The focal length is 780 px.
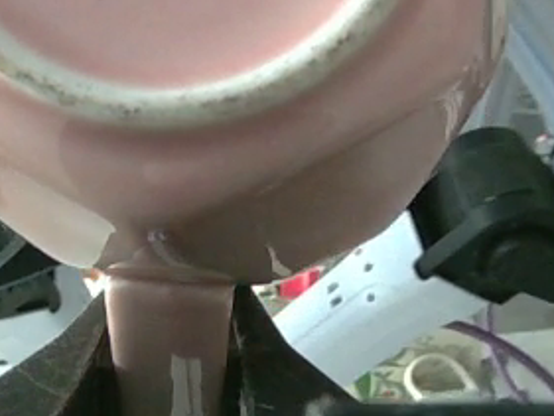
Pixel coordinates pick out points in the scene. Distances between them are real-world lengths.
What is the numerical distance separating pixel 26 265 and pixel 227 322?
0.439 feet

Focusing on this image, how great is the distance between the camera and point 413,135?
0.293 feet

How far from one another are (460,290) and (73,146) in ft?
1.233

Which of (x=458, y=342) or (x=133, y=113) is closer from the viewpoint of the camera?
(x=133, y=113)

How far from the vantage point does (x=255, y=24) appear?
7.7 centimetres

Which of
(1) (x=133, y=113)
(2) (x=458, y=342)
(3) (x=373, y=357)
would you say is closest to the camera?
(1) (x=133, y=113)

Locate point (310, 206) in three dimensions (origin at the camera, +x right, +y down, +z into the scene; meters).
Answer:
(0.004, 0.000, 0.090)

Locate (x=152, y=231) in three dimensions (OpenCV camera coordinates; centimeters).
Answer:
(-1.4, 0.3, 8.5)

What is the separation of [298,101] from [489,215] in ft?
1.103

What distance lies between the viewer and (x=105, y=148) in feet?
0.251

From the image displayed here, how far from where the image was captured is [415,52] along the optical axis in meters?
0.081

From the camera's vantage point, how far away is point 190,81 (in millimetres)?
76

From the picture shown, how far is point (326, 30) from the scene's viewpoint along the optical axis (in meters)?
0.077

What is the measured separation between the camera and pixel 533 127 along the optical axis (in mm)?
693

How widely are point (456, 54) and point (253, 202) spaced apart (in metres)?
0.027

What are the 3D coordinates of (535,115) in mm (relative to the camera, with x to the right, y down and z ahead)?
(221, -80, 683)

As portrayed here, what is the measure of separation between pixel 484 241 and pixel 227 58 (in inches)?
13.54

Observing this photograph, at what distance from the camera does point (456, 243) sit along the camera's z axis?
0.403 m

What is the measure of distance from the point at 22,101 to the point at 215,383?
0.050m

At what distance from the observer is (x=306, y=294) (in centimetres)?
48.5

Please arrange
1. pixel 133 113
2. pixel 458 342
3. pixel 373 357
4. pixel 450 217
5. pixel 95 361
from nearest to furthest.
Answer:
pixel 133 113
pixel 95 361
pixel 450 217
pixel 373 357
pixel 458 342

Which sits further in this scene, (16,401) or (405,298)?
(405,298)

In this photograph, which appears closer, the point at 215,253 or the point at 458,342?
the point at 215,253
